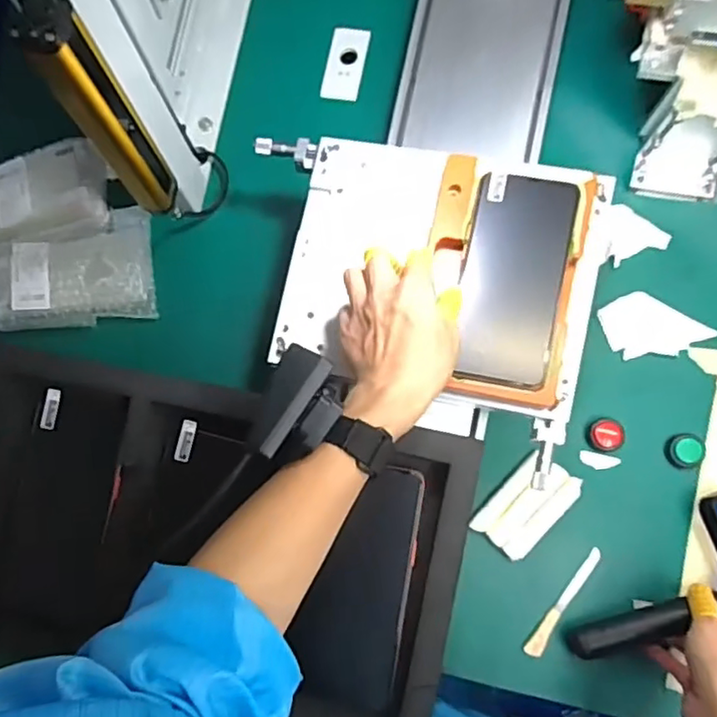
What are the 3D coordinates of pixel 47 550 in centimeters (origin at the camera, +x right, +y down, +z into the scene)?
(-22.9, 14.1, 41.1)

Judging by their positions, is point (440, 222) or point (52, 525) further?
point (440, 222)

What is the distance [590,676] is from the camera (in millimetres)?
548

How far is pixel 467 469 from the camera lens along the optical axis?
40.9 cm

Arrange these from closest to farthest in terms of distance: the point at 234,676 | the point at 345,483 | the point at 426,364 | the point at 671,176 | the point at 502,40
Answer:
1. the point at 234,676
2. the point at 345,483
3. the point at 426,364
4. the point at 502,40
5. the point at 671,176

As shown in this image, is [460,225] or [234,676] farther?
[460,225]

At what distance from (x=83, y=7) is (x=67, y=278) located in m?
0.265

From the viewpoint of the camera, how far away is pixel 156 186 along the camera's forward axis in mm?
484

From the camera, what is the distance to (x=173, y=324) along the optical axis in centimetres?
61.7

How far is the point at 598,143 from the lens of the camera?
617 mm

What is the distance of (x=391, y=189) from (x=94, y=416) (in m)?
0.297

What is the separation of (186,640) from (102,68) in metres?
0.340

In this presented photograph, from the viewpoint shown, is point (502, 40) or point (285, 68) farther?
point (285, 68)

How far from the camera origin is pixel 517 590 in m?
0.555

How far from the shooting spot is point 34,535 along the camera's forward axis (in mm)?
413

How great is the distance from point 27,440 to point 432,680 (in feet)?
1.094

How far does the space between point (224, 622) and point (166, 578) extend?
0.040m

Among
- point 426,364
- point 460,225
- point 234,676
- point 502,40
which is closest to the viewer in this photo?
point 234,676

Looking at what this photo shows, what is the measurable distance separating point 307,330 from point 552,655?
1.203 feet

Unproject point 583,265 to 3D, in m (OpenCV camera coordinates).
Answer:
(0.168, -0.066, 0.501)

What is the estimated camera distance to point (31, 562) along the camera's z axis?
40.7cm

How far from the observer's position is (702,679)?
0.439 m

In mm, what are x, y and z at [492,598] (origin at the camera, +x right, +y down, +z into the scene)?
(120, 222, 551)
